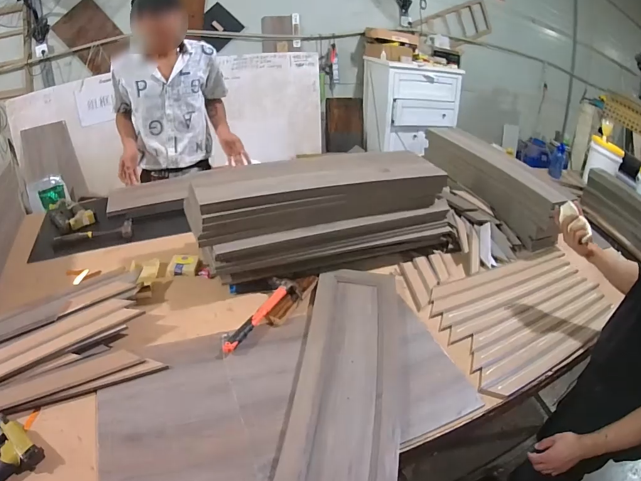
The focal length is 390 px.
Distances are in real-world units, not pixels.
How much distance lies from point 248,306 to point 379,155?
555mm

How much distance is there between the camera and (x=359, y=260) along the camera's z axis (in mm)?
1004

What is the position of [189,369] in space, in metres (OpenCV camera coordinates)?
(-0.246, 0.248, 0.684)

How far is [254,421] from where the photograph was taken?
61.5cm

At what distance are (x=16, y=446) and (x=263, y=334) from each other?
0.544 meters

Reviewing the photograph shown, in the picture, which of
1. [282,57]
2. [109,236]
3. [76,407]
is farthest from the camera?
[282,57]

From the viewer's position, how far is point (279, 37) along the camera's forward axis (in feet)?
8.217

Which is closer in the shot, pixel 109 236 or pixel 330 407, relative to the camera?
pixel 330 407

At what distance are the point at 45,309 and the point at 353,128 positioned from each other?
2729 millimetres

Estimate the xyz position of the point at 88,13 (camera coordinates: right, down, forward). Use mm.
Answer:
(-1373, -1549, 1859)

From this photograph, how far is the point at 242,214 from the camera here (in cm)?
81.2

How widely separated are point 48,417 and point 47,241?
69.6cm

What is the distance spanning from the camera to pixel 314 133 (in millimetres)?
2950

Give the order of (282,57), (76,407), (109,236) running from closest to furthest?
(76,407) < (109,236) < (282,57)

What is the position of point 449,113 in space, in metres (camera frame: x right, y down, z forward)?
(1.049, -0.993, 2.814)

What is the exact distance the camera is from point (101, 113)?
2.202m

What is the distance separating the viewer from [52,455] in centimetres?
47.0

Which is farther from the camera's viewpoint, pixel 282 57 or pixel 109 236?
pixel 282 57

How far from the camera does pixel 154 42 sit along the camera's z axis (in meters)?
1.163

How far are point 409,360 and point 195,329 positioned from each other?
457mm

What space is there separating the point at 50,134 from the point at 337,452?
8.675ft

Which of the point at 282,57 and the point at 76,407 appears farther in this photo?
the point at 282,57

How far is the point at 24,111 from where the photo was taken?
1.976 metres
